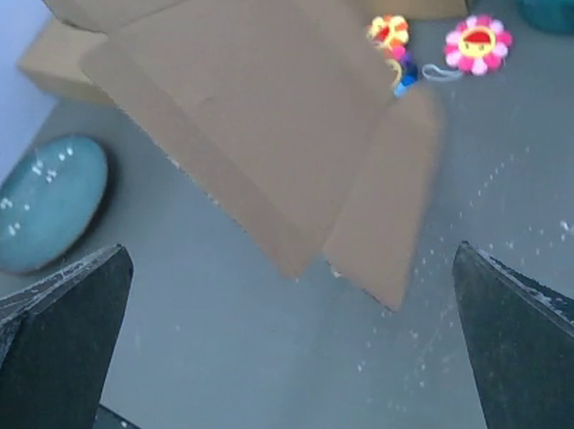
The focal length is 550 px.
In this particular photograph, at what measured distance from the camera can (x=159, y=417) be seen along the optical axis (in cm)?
55.8

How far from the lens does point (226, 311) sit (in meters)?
0.580

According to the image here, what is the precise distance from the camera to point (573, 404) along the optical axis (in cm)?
8.7

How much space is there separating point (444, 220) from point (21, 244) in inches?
21.96

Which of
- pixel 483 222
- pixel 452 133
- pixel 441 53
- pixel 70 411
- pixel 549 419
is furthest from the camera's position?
pixel 441 53

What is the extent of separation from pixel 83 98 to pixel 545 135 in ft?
2.193

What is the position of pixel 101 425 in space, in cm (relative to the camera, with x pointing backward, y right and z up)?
(-57.9, -18.9, -21.5)

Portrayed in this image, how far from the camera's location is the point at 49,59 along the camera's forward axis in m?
0.845

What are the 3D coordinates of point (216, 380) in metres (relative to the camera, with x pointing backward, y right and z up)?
(-0.549, -0.068, -0.162)

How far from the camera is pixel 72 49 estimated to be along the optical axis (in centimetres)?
83.0

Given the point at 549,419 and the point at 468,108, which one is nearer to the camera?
the point at 549,419

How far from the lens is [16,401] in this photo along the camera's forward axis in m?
0.093

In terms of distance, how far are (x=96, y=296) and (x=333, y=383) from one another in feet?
1.325

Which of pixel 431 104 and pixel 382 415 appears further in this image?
pixel 431 104

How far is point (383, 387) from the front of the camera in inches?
18.88

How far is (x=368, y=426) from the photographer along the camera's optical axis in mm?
471

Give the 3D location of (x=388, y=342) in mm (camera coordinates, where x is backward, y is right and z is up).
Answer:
(-495, 91, -114)

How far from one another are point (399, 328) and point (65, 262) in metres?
0.444

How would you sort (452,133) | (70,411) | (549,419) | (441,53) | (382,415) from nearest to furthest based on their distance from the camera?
(549,419) → (70,411) → (382,415) → (452,133) → (441,53)

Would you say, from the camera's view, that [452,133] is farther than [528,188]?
Yes

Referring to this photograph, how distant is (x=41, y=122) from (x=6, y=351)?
0.949 meters

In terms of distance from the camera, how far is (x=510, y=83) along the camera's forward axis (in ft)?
1.843

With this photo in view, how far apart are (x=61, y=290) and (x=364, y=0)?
0.630 m
